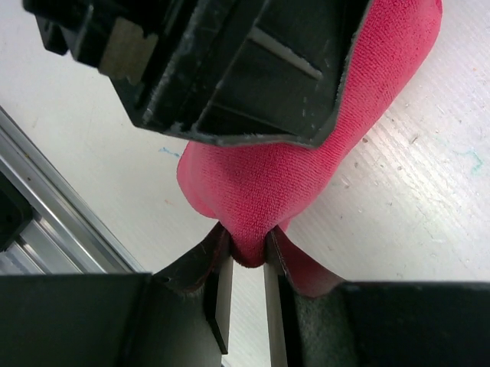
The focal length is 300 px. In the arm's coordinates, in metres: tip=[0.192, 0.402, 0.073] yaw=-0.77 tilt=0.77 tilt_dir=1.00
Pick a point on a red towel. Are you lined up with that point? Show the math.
Red towel: at (250, 187)
Spot straight below the gripper: (248, 224)
Offset right in the image: about 0.006 m
Offset up in the image: about 0.021 m
Image right, in the arm's axes = (cos(yaw), sin(yaw)) = (cos(-0.77), sin(-0.77)) = (0.718, -0.696)
Image up, in the arm's axes = (-sin(yaw), cos(yaw)) = (0.696, 0.718)
Move = offset right * image right + offset up * image up = 0.006 * (0.718, -0.696) + 0.021 * (0.696, 0.718) = (0.019, 0.011) m
Target = tip + move = (0.192, 0.402) + (0.019, 0.011) = (0.211, 0.413) m
Distance to move = sqrt(0.019^2 + 0.011^2) = 0.022 m
Lined up (within 0.02 m)? 0.022 >= 0.02, so no
